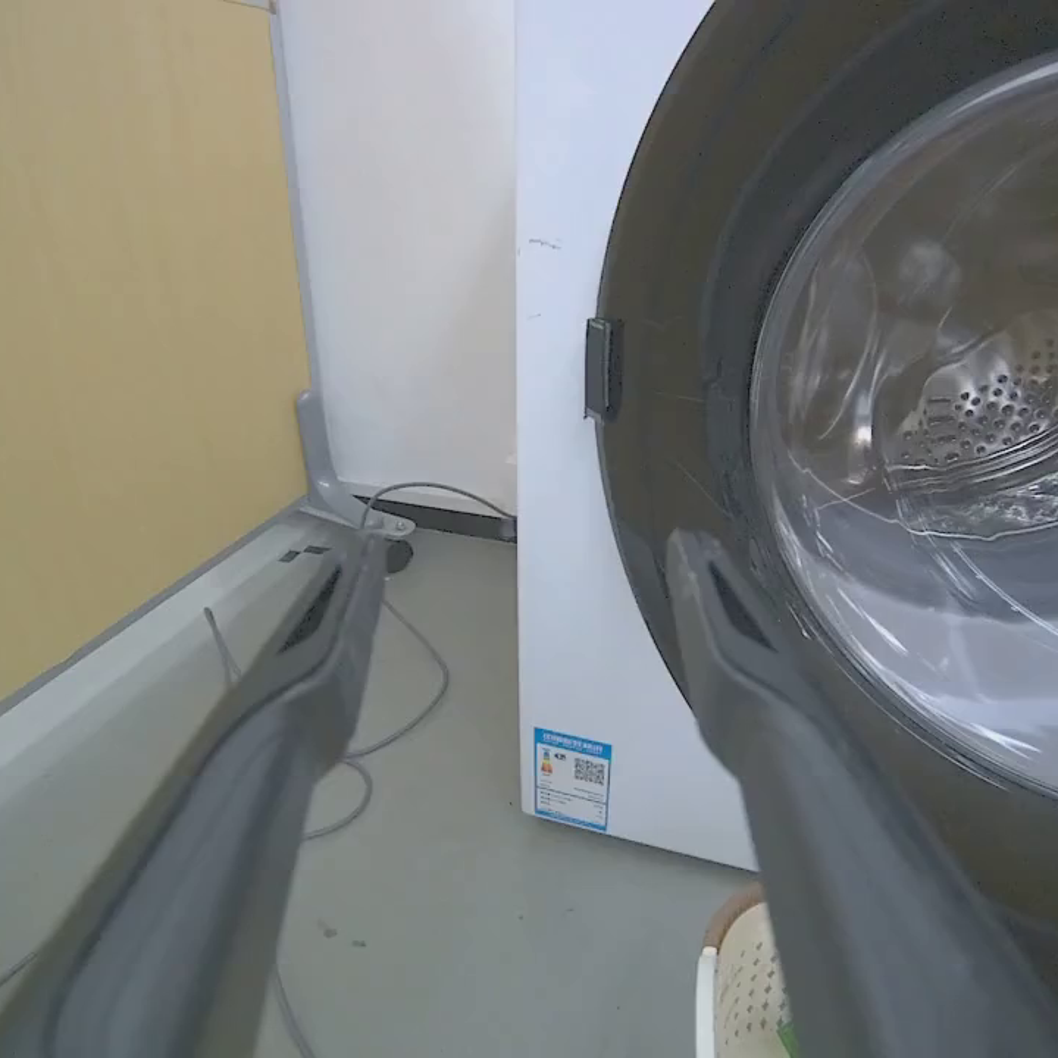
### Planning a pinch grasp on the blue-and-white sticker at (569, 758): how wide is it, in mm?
68mm.

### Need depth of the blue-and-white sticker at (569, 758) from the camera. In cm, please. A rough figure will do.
62cm.

